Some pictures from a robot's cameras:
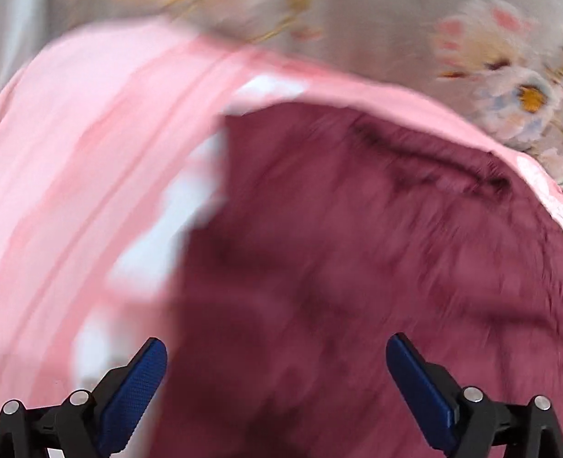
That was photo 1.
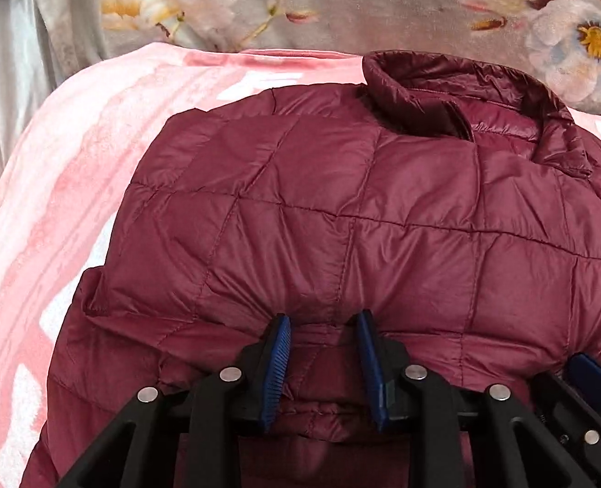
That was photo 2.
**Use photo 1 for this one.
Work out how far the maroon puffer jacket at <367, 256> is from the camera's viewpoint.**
The z-distance from the camera to the maroon puffer jacket at <367, 256> is 20.9 cm.

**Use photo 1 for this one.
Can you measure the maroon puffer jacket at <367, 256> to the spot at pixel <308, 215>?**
The distance separating the maroon puffer jacket at <367, 256> and the spot at pixel <308, 215> is roughly 5.6 cm.

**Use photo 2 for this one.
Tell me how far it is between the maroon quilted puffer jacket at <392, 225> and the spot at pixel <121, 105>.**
The Euclidean distance from the maroon quilted puffer jacket at <392, 225> to the spot at pixel <121, 105> measures 33.8 cm.

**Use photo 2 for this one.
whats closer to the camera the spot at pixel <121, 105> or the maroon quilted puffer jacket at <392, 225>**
Comparing the spot at pixel <121, 105> with the maroon quilted puffer jacket at <392, 225>, the nearer to the camera is the maroon quilted puffer jacket at <392, 225>.

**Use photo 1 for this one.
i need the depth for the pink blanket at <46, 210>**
The pink blanket at <46, 210> has a depth from the camera of 19.9 cm.

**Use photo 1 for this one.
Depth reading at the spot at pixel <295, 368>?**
From where the picture was taken, the spot at pixel <295, 368> is about 14.5 cm away.

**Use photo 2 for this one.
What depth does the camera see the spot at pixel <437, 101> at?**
The distance from the camera to the spot at pixel <437, 101> comes out to 15.2 cm.

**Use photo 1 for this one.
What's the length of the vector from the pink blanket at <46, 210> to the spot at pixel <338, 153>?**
From the pink blanket at <46, 210> to the spot at pixel <338, 153> it is 29.9 cm.

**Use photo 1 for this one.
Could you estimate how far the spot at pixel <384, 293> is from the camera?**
The distance between the lens and the spot at pixel <384, 293> is 18.8 cm.

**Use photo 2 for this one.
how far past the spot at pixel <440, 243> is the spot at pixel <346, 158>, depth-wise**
The distance from the camera to the spot at pixel <346, 158> exceeds that to the spot at pixel <440, 243> by 3.3 cm.

